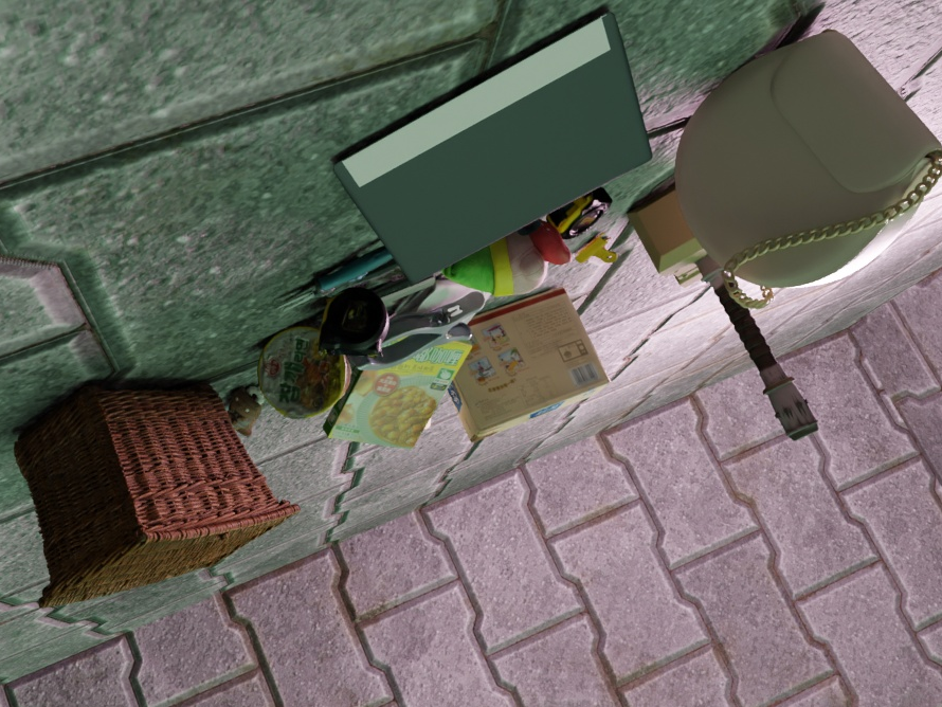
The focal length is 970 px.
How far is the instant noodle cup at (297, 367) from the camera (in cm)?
108.8
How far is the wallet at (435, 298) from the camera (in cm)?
114.2
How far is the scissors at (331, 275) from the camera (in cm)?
94.9
